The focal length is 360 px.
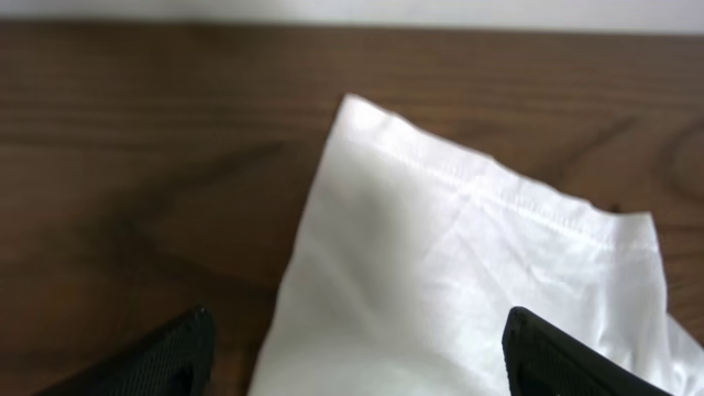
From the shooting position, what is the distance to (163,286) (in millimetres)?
132

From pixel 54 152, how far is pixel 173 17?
0.260ft

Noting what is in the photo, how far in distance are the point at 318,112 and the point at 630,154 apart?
192mm

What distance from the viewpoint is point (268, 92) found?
0.555 feet

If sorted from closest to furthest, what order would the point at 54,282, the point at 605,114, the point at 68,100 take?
1. the point at 54,282
2. the point at 68,100
3. the point at 605,114

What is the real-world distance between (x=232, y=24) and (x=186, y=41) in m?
0.02

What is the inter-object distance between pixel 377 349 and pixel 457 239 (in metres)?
0.06

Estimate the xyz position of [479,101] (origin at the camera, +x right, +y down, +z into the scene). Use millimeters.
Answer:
(69, -54, 199)

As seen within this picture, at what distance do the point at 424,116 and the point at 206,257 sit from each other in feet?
0.41

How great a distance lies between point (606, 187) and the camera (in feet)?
0.66

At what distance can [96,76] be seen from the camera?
0.497ft

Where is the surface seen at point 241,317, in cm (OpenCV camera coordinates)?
(-4.3, 4.5, 13.6)

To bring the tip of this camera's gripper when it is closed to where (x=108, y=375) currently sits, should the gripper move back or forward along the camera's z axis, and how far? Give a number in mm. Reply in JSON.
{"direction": "back", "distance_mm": 37}

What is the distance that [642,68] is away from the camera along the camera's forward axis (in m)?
0.25

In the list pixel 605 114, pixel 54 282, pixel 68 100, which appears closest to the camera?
pixel 54 282

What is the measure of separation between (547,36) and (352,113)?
0.15m

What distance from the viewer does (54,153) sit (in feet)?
0.45

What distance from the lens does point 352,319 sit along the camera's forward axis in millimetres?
145

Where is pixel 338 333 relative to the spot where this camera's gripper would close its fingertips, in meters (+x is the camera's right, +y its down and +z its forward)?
(-0.006, 0.020, 0.047)

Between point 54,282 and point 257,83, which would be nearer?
point 54,282

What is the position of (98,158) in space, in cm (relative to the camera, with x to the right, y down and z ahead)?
(-10.3, -1.6, 14.1)

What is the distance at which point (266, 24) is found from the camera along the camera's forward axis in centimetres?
18.1

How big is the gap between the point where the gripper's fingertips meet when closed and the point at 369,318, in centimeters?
5.5

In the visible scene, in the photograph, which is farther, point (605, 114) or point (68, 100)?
point (605, 114)

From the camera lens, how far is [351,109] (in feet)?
0.58

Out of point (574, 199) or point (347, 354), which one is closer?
point (347, 354)

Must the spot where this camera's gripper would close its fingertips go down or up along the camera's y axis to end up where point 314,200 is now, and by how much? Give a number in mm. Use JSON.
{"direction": "up", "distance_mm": 33}
